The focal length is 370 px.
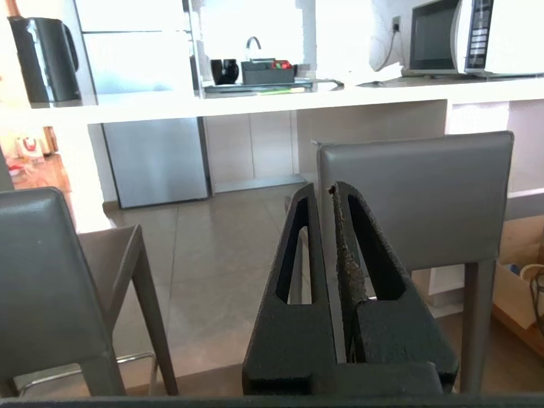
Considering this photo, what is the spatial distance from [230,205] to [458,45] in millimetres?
1718

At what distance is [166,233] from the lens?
2201 mm

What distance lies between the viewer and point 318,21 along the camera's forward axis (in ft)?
8.021

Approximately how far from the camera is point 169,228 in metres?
2.270

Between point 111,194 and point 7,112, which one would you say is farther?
point 111,194

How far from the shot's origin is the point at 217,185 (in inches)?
108.97

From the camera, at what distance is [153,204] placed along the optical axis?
2648 millimetres

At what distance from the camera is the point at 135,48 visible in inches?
89.29

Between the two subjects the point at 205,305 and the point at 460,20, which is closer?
the point at 460,20

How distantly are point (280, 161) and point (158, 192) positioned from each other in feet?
2.960

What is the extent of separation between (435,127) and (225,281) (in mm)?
1075

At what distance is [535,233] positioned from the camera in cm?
125.5

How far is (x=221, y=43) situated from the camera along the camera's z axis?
2900 mm

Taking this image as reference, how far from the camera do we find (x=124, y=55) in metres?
2.275

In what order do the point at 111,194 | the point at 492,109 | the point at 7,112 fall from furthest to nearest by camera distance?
the point at 111,194
the point at 492,109
the point at 7,112

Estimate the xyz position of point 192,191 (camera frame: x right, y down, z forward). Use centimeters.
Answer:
(-55.9, -8.6, 265.1)

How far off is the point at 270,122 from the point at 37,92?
173.9 centimetres

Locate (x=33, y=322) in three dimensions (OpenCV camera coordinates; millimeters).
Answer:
(-306, 153, 494)

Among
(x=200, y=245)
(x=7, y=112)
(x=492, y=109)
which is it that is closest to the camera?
(x=7, y=112)

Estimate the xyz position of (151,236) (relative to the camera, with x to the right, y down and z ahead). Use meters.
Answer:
(-0.695, 0.186, 2.188)

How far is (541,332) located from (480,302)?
1.798 feet

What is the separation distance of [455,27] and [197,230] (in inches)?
64.81

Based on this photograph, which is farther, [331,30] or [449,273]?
[331,30]
